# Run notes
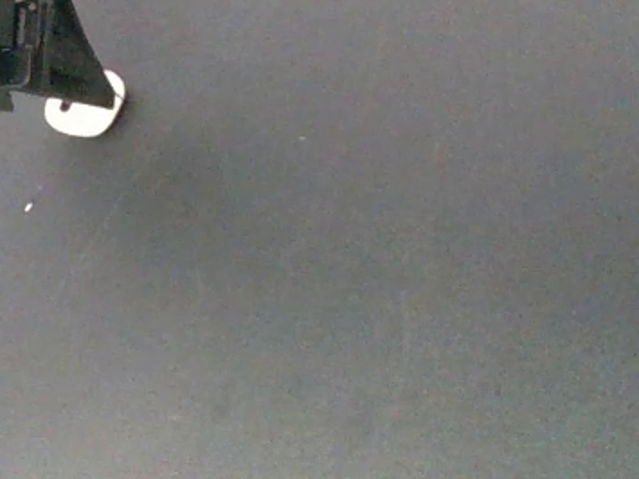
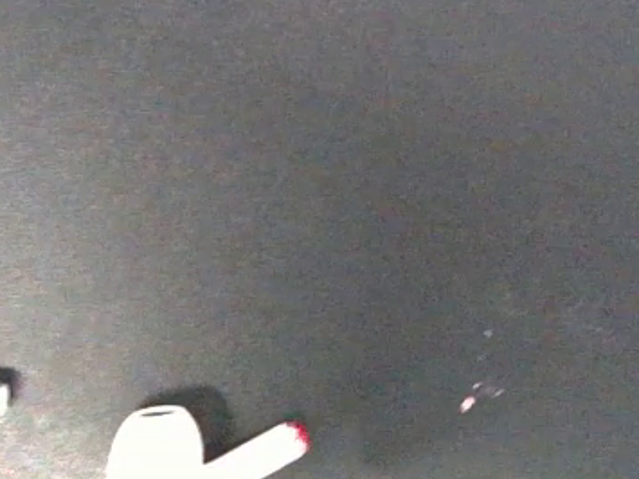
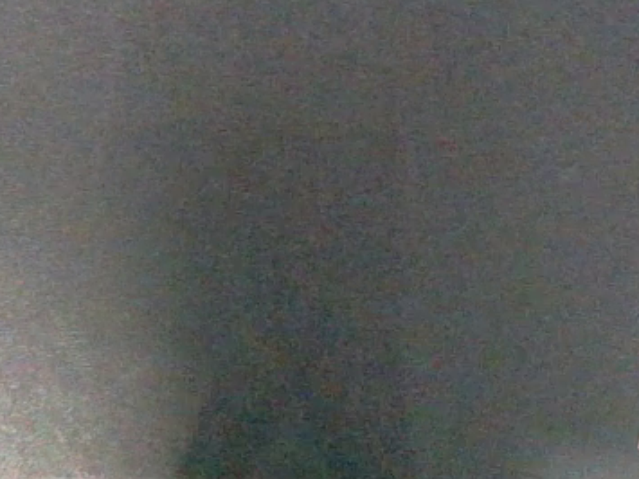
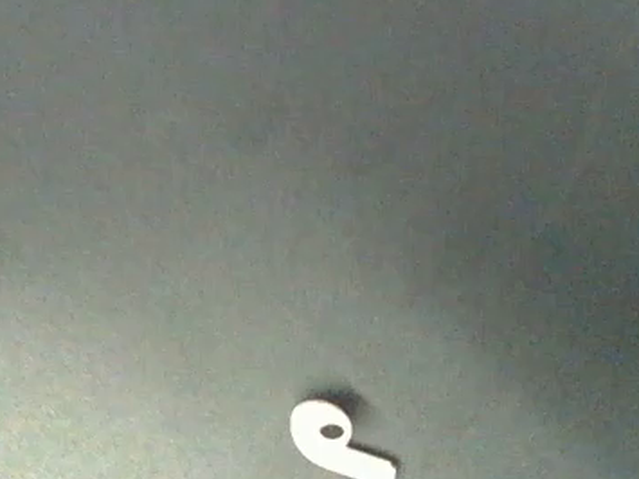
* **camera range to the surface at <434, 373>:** 223 mm
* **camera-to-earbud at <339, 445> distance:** 222 mm
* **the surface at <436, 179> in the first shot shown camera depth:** 371 mm
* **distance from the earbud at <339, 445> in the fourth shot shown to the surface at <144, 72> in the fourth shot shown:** 126 mm
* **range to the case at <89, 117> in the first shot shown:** 476 mm
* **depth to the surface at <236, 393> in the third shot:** 108 mm
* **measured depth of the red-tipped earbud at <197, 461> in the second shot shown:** 134 mm
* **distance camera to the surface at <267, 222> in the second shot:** 133 mm
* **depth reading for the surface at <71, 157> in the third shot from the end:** 129 mm
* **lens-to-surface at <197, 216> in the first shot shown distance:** 424 mm
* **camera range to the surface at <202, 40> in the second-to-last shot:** 98 mm
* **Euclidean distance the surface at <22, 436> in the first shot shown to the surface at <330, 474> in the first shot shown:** 181 mm
